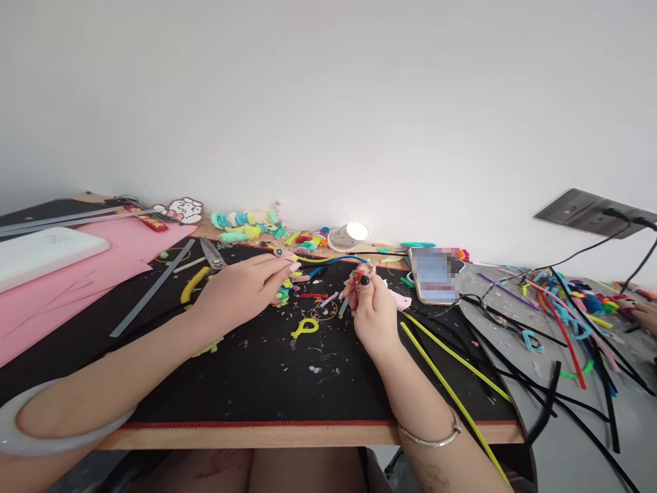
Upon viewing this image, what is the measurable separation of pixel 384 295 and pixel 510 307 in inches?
13.26

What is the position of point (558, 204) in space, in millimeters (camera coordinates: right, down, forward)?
(448, -109, 356)

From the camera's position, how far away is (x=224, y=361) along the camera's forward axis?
26.1cm

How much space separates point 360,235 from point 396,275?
5.24 inches

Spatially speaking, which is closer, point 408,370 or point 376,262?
point 408,370

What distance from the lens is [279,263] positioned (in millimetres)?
269

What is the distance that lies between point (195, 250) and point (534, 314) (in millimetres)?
652

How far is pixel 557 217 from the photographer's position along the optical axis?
0.38 m

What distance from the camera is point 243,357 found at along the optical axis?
26.6 centimetres

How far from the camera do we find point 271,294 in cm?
25.7

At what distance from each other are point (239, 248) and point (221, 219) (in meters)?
0.08

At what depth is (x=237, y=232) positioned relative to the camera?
41.1cm

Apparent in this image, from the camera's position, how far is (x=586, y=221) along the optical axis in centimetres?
37.5

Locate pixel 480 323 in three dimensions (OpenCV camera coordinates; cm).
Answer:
(26.9, 18.4, 34.5)

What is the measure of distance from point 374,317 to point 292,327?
4.70 inches

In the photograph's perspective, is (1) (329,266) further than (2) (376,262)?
No

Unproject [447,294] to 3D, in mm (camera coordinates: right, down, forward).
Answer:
(219, 117, 365)

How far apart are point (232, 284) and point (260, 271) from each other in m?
0.03

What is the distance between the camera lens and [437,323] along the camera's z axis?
33.9 cm

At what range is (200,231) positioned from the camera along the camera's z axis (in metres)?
0.44
